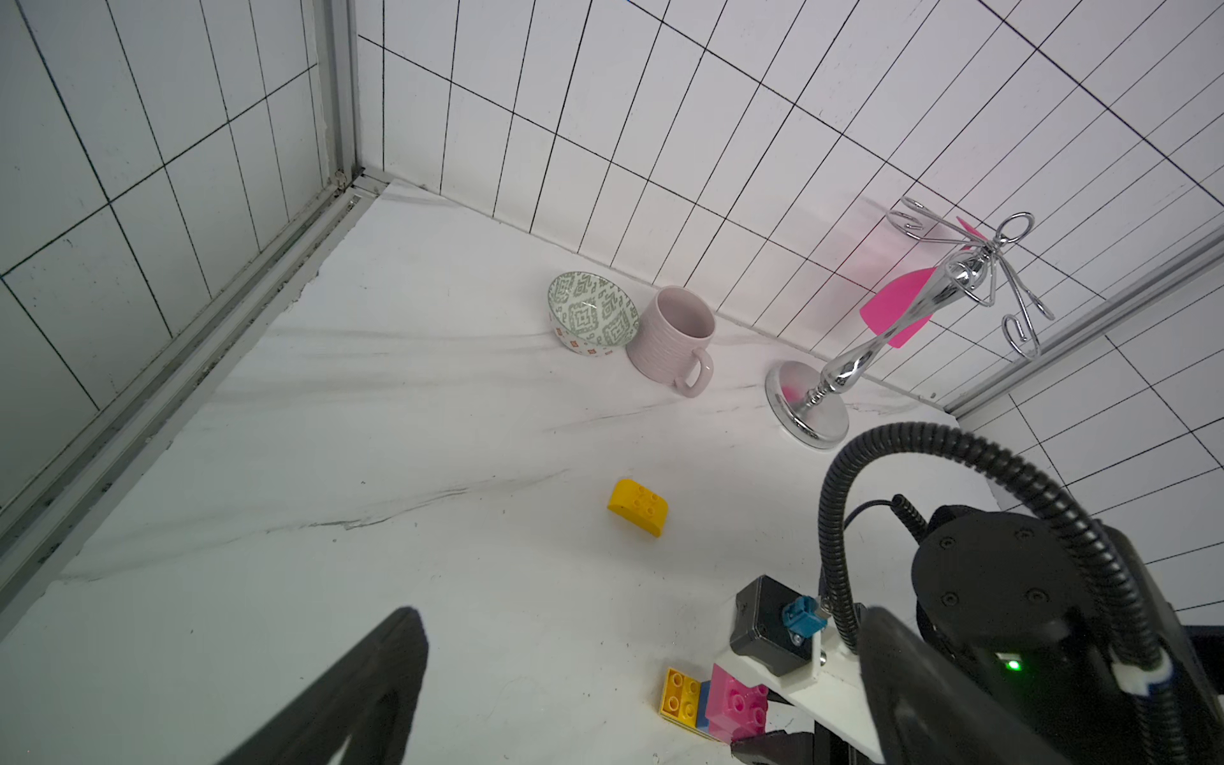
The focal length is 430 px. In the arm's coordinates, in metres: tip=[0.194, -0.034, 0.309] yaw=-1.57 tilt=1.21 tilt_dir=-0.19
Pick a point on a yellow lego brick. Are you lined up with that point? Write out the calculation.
Yellow lego brick: pixel (635, 503)
Where the gripper would land, going straight down: (448, 728)
Offset right in the image ≈ 0.136 m
Offset up in the image ≈ 0.175 m
Image right, in the arm's axes = (cos(yaw), sin(yaw)) = (cos(-1.57), sin(-1.57)) = (0.001, -1.000)
Image up, in the arm's axes = (-sin(yaw), cos(yaw)) = (1.000, 0.001)
Move = offset right × image right + offset up × image up = 0.136 × (0.001, -1.000) + 0.175 × (1.000, 0.001) = (0.175, -0.136) m
Goal = tip + move = (0.194, -0.034) + (0.175, -0.136) = (0.369, -0.170) m
Length of the move = √(0.175² + (-0.136)²) = 0.222 m
Lined up (within 0.02 m)? 0.222 ≥ 0.02, so no
